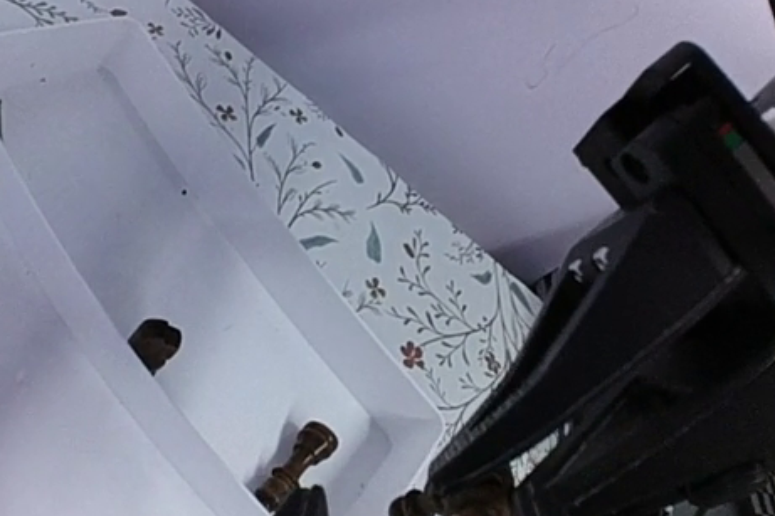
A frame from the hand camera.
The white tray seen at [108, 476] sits 14 cm from the gripper's fingertips.
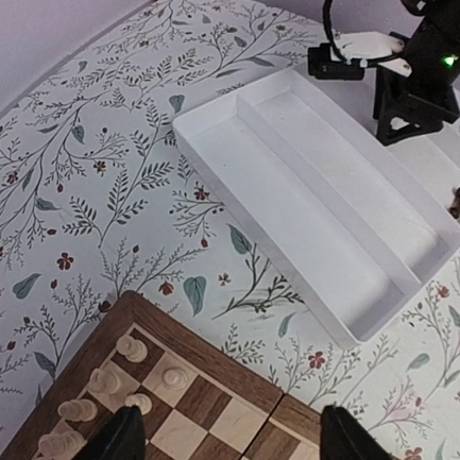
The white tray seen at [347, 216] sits 26 cm from the gripper's fingertips.
